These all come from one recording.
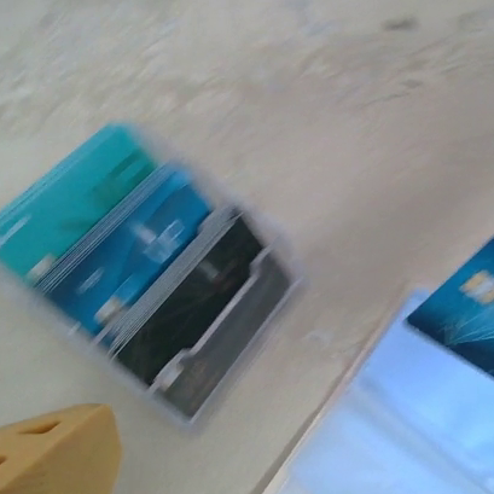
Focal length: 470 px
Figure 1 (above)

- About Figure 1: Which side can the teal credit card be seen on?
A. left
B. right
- A.
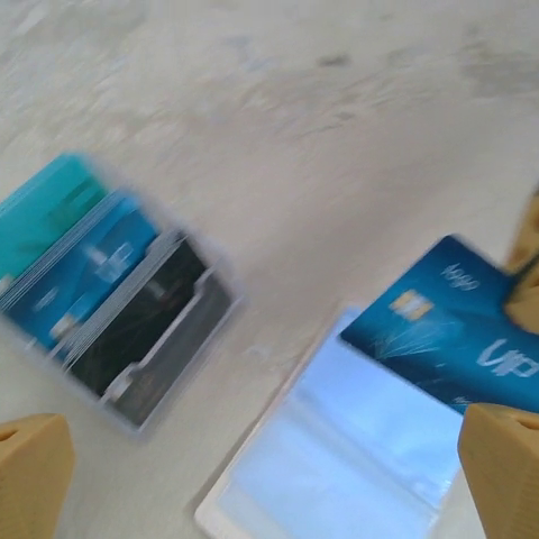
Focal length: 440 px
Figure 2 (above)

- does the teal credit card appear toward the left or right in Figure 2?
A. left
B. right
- A.
